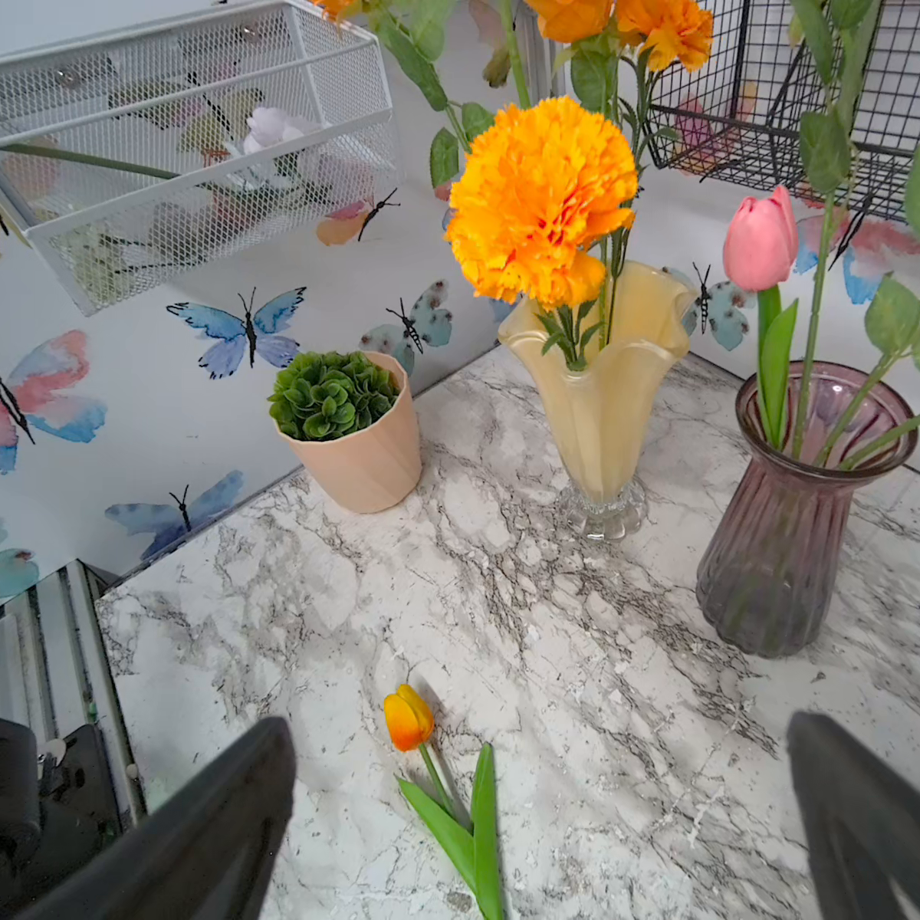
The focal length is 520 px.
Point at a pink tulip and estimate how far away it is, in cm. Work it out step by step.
Pixel: (763, 228)
Opposite edges: (725, 239), (797, 239)
Span in pixels = 797 - 725 = 72 px
True span ≈ 3.4 cm
Distance from the camera = focal length × true span / span in pixels = 520 × 3.4 / 72 = 24.6 cm
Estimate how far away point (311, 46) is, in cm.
43.9
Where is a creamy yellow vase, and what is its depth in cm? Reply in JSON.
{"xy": [599, 404], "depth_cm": 37.4}
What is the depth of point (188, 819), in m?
0.070
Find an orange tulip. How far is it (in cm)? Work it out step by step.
Pixel: (410, 717)
Opposite edges: (386, 698), (426, 741)
Span in pixels = √((426 - 386)² + (741 - 698)²) = 59 px
True span ≈ 4.3 cm
Distance from the camera = focal length × true span / span in pixels = 520 × 4.3 / 59 = 37.9 cm
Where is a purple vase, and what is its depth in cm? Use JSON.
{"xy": [793, 557], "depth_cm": 34.1}
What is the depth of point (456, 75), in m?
0.604
